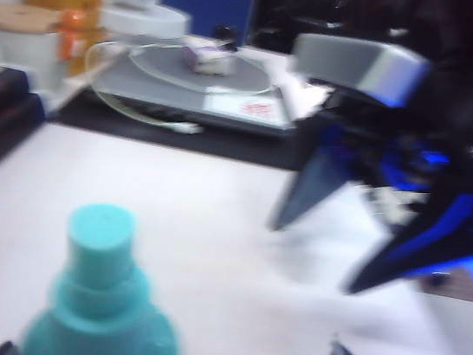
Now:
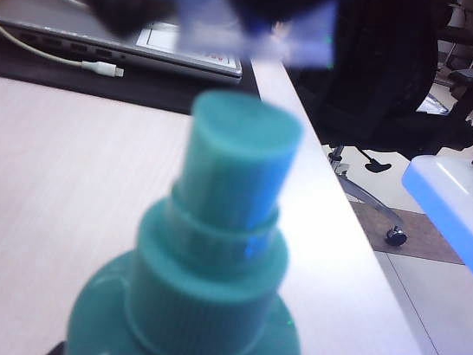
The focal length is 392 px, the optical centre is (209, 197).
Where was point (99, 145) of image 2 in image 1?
[187, 185]
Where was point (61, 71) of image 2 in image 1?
[151, 130]
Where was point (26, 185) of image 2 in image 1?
[145, 213]
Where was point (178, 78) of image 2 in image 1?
[238, 133]
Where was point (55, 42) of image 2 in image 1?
[145, 108]
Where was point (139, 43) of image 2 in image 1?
[205, 108]
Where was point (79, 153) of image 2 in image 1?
[175, 191]
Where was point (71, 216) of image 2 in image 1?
[178, 234]
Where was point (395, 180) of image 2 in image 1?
hidden
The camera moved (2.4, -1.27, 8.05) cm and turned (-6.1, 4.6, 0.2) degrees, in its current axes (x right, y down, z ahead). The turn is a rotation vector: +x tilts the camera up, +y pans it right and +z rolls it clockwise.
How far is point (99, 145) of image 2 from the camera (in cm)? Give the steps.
Match in image 1: (187, 185)
Lens distortion: small
Corrected for the turn = (187, 185) rotated by (6.1, -4.6, -0.2) degrees = (155, 143)
Shift in x = 155 − 99 = 56 px
Pixels from centre = 155 − 209 = -54 px
Depth = (focal length × move right − pixels from centre × move ahead) / shift = (392 × 2.4 − (-54) × 8.05) / 56 = (940.8 − (-434.7)) / 56 = 1375.5 / 56 = 24.6 cm
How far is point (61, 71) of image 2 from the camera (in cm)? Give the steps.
Match in image 1: (151, 130)
Lens distortion: small
Corrected for the turn = (151, 130) rotated by (6.1, -4.6, -0.2) degrees = (116, 85)
Shift in x = 116 − 61 = 55 px
Pixels from centre = 116 − 209 = -93 px
Depth = (focal length × move right − pixels from centre × move ahead) / shift = (392 × 2.4 − (-93) × 8.05) / 55 = (940.8 − (-748.65)) / 55 = 1689.45 / 55 = 30.7 cm
